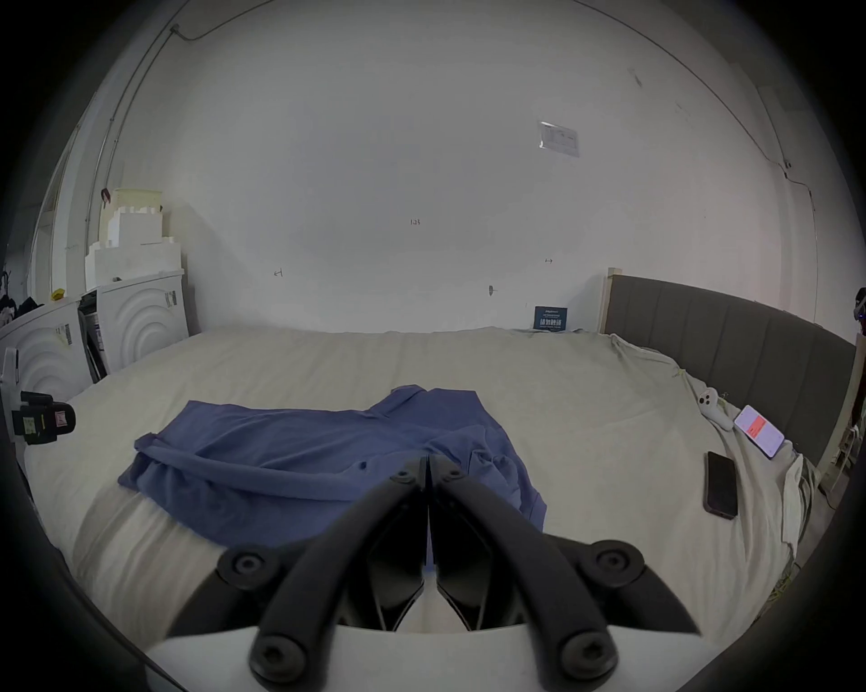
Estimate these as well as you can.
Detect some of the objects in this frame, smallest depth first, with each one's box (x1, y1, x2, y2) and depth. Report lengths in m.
blue shirt: [119, 385, 546, 546]; 0.243 m
dark blue box: [533, 306, 567, 332]; 1.140 m

